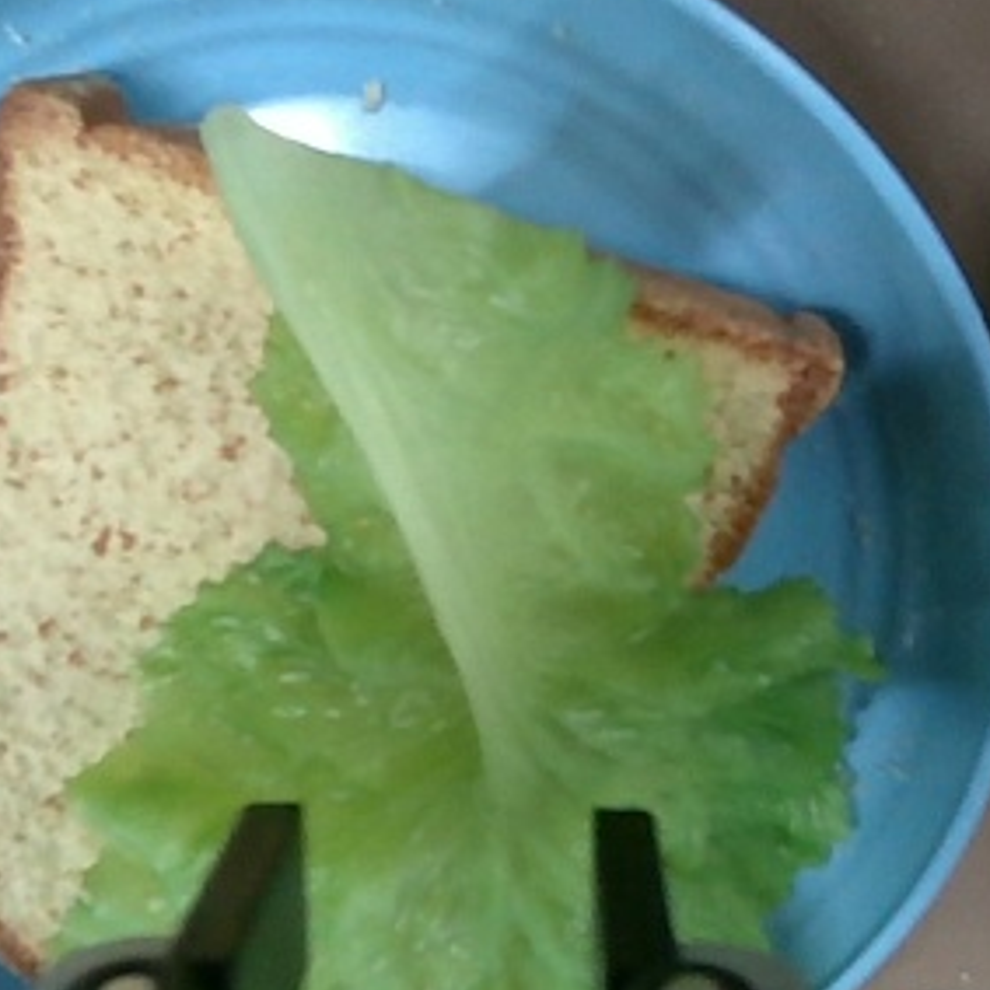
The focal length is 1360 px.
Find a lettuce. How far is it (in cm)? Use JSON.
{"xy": [491, 655], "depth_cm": 15.5}
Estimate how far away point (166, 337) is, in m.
0.18
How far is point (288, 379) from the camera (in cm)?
16.4
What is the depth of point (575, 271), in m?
0.16
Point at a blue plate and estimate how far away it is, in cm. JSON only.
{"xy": [453, 33], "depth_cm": 18.3}
